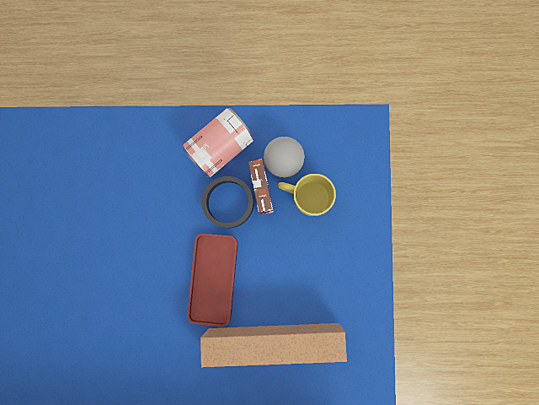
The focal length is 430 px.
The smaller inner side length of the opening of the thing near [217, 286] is 70 millimeters.
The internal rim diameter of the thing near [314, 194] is 65 millimeters.
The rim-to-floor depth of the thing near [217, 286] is 11 millimeters.
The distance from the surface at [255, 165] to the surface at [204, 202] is 120 millimeters.
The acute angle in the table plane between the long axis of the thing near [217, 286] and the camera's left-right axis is 85°.
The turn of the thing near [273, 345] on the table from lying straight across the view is 3°.
